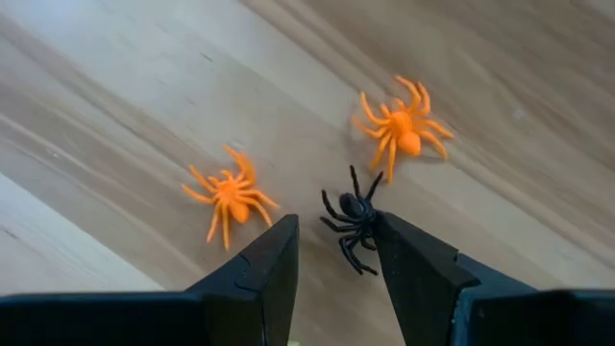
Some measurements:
How far from the camera would you say point (499,171) is? Roughly is fine.
Depth: 10 cm.
As seen in the photo, which lies farther from the camera: point (203,247) or point (470,309)?
point (203,247)
Point (368,293) is less than 22 cm from camera, true?
Yes.
Is point (440,273) or point (472,180) the nearer one?
Point (440,273) is nearer.
